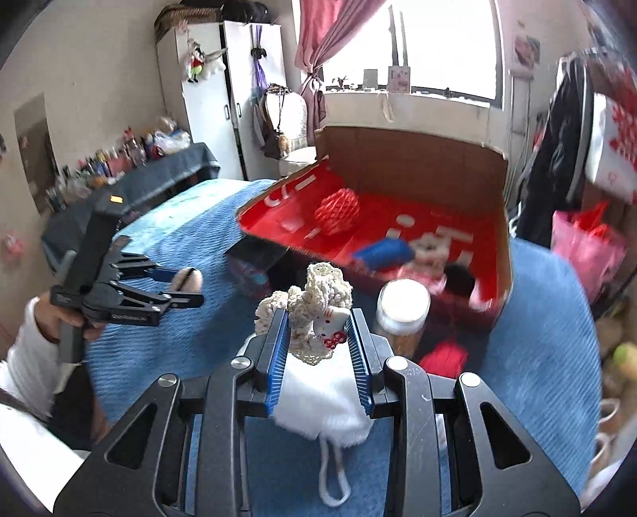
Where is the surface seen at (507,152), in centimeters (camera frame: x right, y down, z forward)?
(131.7, -70.7, 120.9)

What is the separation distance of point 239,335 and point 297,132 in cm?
200.1

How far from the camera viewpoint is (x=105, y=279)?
182 millimetres

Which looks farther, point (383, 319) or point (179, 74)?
point (179, 74)

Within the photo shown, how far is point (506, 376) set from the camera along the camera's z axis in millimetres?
167

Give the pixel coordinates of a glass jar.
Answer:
(401,314)

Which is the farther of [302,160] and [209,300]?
[302,160]

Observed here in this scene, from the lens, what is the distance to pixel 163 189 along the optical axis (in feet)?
4.08

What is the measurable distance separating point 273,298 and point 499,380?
0.23 metres

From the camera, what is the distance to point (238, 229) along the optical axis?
0.42 metres

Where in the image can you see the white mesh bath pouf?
(322,402)

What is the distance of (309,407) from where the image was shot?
0.18 meters

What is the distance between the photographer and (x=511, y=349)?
188mm

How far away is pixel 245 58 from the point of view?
143.5 cm

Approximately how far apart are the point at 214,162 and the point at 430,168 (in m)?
1.45

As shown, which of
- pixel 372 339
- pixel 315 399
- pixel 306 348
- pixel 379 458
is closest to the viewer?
pixel 372 339

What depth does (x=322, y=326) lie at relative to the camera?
11.2 cm

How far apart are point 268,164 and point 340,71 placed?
3.521 ft

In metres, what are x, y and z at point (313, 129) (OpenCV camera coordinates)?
(-0.028, -1.132, 2.030)

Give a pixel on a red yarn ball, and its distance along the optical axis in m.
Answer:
(441, 358), 0.178 m
